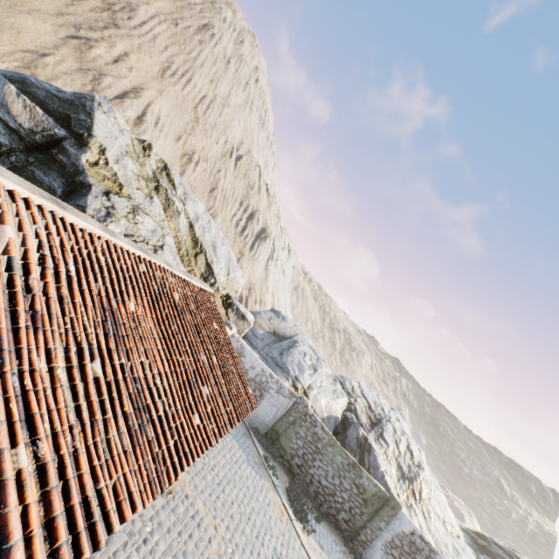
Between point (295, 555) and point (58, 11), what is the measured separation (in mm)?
45463

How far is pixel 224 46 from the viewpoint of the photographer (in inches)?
2051

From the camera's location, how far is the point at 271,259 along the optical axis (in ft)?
155

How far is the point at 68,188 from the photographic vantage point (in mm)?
11414

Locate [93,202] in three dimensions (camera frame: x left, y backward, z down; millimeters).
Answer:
(7237, -10898, -3014)

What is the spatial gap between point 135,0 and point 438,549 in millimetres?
62488

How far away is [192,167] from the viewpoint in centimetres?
3725

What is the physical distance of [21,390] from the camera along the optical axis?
2.62 meters

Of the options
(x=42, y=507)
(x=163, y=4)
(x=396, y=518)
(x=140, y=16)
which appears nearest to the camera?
(x=42, y=507)

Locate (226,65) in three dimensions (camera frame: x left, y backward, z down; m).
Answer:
(9.80, -51.84, -39.61)

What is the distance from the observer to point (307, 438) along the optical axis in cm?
1516

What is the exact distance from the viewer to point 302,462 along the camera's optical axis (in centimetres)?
1491

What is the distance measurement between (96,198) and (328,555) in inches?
685

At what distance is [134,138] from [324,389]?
18787mm

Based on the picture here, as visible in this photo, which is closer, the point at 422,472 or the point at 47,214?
the point at 47,214

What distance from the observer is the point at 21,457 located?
7.78 feet

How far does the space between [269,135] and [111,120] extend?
65580mm

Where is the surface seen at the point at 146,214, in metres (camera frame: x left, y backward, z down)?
(6.30, -13.21, -3.08)

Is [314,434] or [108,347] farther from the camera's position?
[314,434]

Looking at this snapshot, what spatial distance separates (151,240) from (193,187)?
86.1 ft

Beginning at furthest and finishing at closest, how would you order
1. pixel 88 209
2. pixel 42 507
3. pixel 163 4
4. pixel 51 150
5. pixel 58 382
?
pixel 163 4, pixel 51 150, pixel 88 209, pixel 58 382, pixel 42 507

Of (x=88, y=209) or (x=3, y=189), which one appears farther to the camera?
(x=88, y=209)

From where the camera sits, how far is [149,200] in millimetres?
13820
